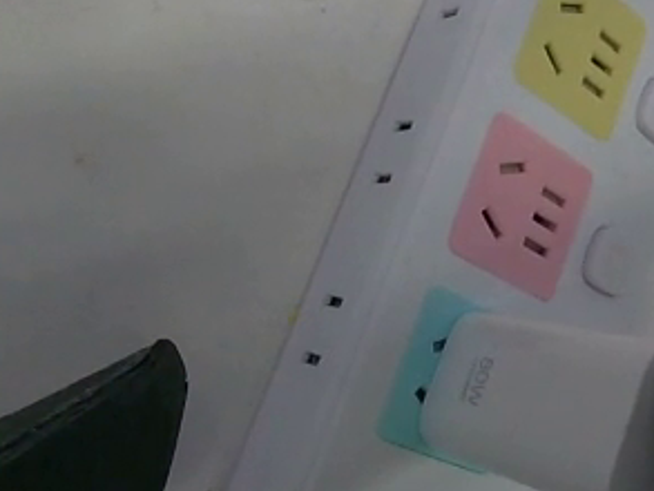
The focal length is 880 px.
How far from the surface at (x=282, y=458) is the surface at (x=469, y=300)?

0.051 metres

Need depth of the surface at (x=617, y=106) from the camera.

0.205 metres

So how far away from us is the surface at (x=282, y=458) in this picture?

0.178 metres

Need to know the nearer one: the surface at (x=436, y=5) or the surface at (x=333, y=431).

the surface at (x=333, y=431)

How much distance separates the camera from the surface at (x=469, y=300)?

0.186 metres

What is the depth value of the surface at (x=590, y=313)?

0.204 metres

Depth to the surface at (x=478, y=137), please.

0.186 metres

